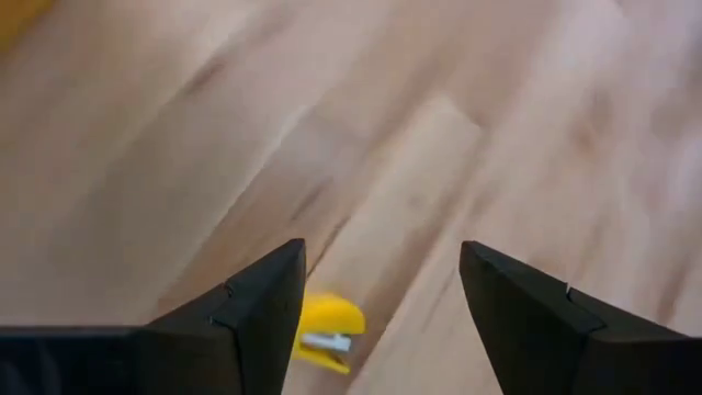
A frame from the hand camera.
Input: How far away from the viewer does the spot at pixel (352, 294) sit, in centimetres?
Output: 15.8cm
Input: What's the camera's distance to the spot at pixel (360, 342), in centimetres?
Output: 15.8cm
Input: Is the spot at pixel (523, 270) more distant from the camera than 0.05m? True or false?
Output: true
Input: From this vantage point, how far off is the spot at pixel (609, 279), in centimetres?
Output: 21.9cm
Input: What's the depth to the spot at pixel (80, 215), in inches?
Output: 4.8in
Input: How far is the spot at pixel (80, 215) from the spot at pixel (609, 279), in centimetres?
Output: 27.5cm
